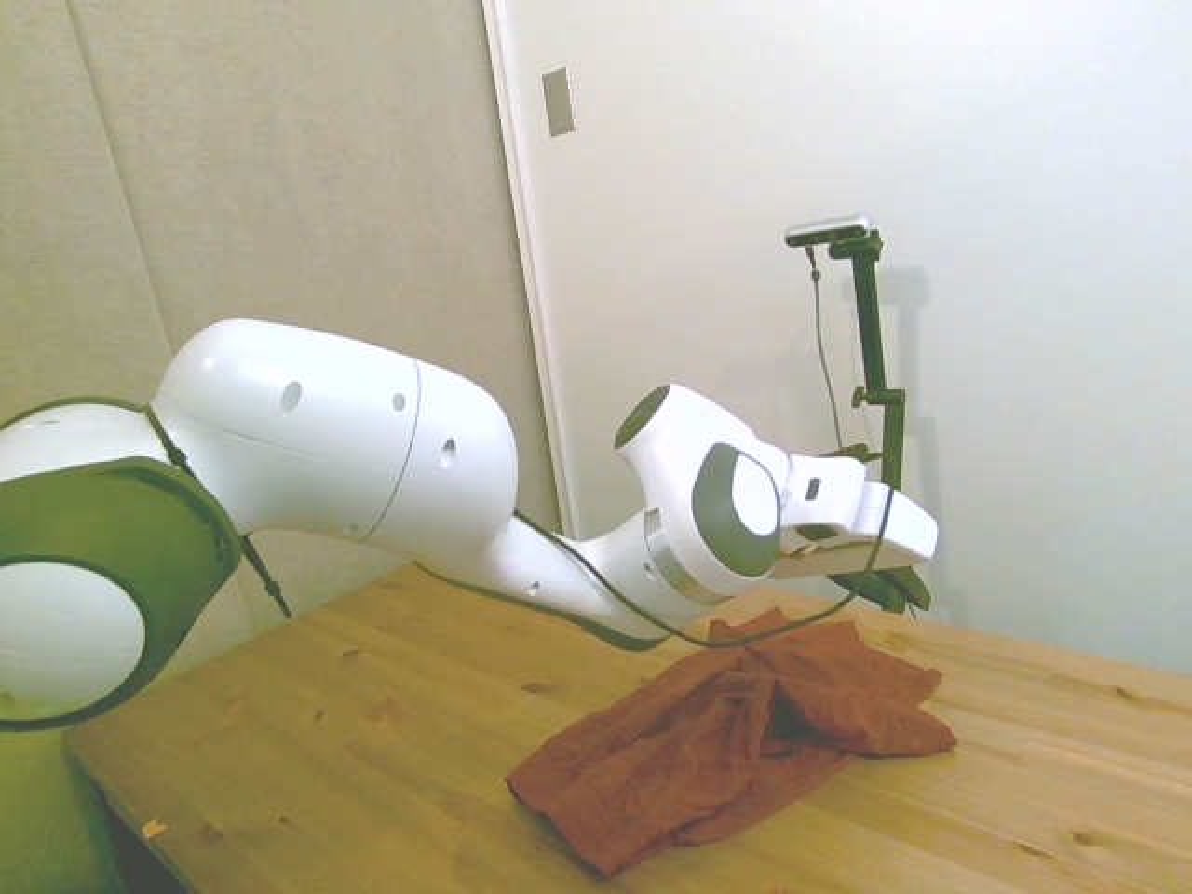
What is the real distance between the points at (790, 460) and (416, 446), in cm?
32.3
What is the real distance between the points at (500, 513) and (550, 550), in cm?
5.7
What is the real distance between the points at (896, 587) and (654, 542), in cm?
27.5
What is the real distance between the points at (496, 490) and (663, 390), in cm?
15.4
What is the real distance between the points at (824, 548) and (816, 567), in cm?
3.8
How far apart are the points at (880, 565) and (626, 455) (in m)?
0.243
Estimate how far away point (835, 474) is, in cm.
58.5
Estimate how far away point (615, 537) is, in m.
0.570
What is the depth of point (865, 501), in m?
0.568
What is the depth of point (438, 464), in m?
0.439
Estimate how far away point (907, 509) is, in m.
0.576
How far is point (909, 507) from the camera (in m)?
0.577
